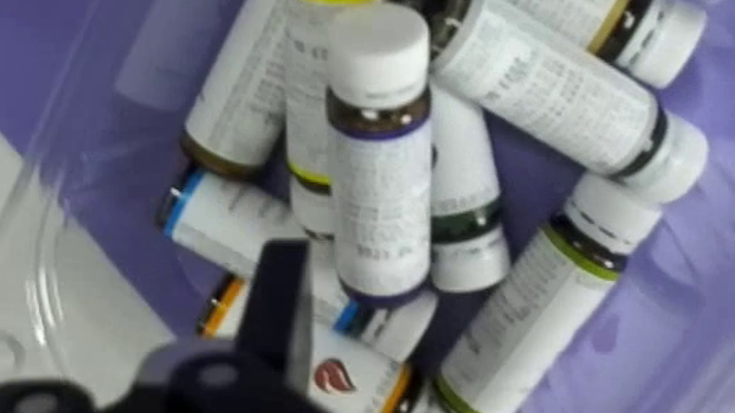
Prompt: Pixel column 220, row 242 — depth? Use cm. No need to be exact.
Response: roughly 28 cm

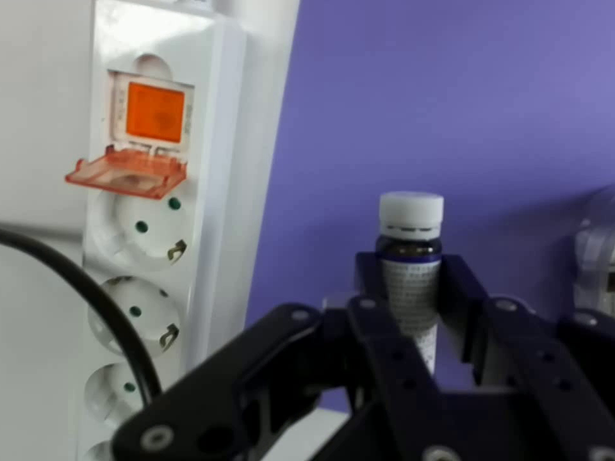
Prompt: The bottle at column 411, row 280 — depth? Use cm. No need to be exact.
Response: roughly 16 cm

